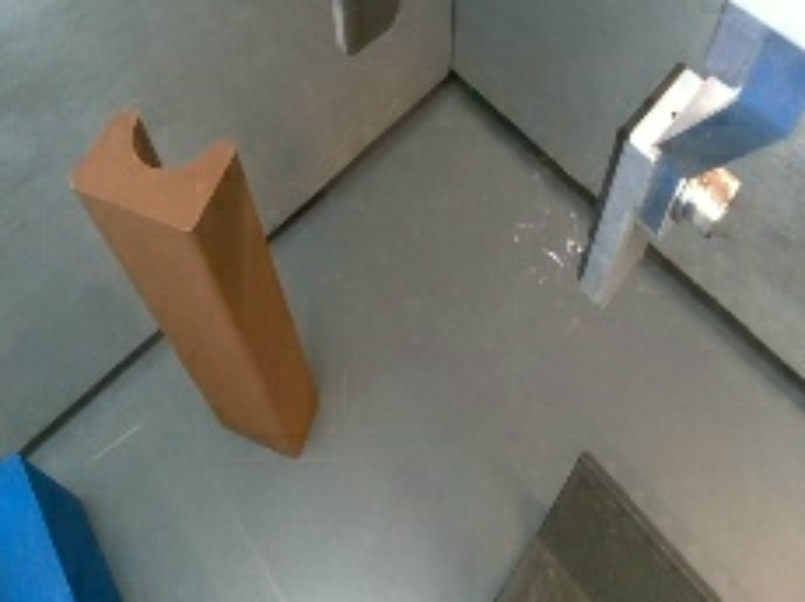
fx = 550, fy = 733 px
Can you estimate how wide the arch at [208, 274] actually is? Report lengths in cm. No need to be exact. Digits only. 6
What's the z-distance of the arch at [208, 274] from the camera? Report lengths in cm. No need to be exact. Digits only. 18
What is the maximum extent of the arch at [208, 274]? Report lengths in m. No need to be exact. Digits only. 0.15
